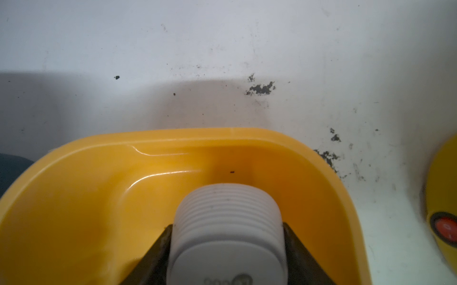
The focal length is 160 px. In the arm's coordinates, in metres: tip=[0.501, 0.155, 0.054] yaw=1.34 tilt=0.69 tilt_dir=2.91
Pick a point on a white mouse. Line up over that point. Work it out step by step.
White mouse: pixel (227, 217)
Spot straight below the gripper: (227, 231)
Gap right in the image ≈ -0.001 m
Gap up in the image ≈ 0.013 m
Image right, in the arm's axes = (cos(yaw), sin(yaw)) = (cos(1.34), sin(1.34)) = (0.229, 0.973)
Image up, in the arm's axes = (-sin(yaw), cos(yaw)) = (-0.973, 0.229)
Move = gap right × image right + gap up × image up = -0.001 × (0.229, 0.973) + 0.013 × (-0.973, 0.229) = (-0.013, 0.002) m
Goal = tip + move = (0.501, 0.155) + (-0.013, 0.002) = (0.488, 0.157) m
Length of the move = √((-0.013)² + 0.002²) = 0.013 m
Lined up before the move (within 0.02 m)? 0.013 < 0.02, so yes
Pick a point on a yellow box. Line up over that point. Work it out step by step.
Yellow box: pixel (148, 138)
Spot straight below the gripper: (227, 231)
Gap right in the image ≈ -0.039 m
Gap up in the image ≈ 0.046 m
Image right, in the arm's axes = (cos(yaw), sin(yaw)) = (cos(1.34), sin(1.34)) = (0.229, 0.973)
Image up, in the arm's axes = (-sin(yaw), cos(yaw)) = (-0.973, 0.229)
Move = gap right × image right + gap up × image up = -0.039 × (0.229, 0.973) + 0.046 × (-0.973, 0.229) = (-0.054, -0.027) m
Goal = tip + move = (0.501, 0.155) + (-0.054, -0.027) = (0.447, 0.128) m
Length of the move = √((-0.054)² + (-0.027)²) = 0.060 m
Lined up before the move (within 0.02 m)? 0.060 ≥ 0.02, so no
